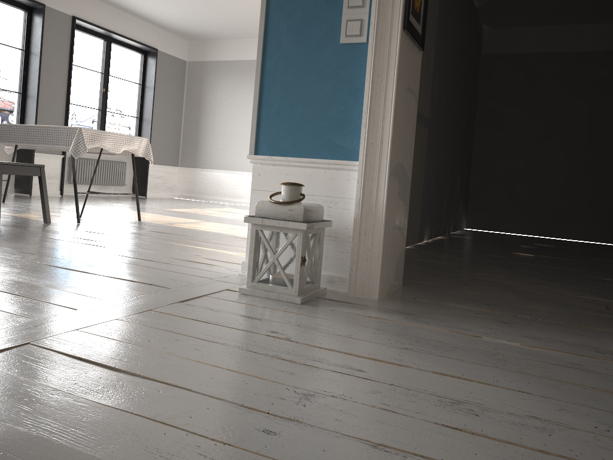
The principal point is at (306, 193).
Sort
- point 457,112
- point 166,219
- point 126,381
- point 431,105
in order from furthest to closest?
point 457,112 > point 166,219 > point 431,105 > point 126,381

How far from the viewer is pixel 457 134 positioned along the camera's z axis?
21.4 ft

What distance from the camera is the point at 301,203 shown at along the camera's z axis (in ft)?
7.43

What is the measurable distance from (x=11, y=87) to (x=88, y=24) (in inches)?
1485

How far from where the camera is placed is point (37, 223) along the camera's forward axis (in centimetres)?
413

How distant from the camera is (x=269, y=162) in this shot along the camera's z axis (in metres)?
2.54

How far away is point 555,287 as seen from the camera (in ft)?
9.99

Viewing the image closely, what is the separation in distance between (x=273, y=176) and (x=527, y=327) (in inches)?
50.2

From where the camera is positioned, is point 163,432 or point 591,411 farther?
point 591,411

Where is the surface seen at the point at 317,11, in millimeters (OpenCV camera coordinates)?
(52, -850, 2464)

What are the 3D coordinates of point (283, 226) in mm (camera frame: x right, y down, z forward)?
(-92, 130, 2125)

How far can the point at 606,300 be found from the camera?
277 cm

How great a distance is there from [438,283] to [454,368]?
1435 mm

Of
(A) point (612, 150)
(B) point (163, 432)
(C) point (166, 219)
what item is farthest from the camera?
(A) point (612, 150)

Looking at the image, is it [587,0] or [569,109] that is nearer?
[587,0]

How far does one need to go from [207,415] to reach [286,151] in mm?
1595

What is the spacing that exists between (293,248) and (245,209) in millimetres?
6178

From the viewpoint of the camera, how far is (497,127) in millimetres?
7811

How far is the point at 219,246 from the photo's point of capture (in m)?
3.65

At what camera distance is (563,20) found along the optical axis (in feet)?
23.9

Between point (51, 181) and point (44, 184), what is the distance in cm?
381

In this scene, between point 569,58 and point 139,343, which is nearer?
point 139,343

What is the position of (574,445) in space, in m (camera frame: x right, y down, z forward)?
(0.54, 0.50, 1.06)
